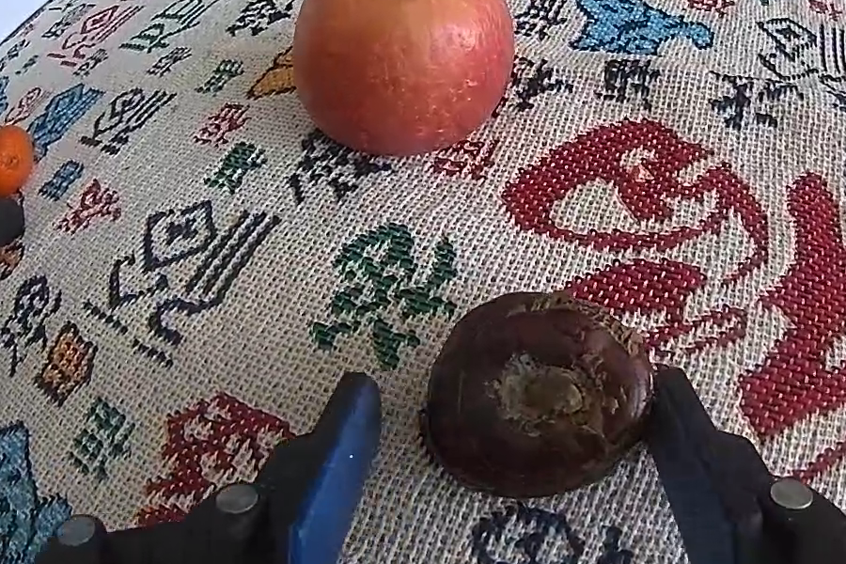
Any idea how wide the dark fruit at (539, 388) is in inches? roughly 1.7 in
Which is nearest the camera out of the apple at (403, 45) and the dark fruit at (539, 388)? the dark fruit
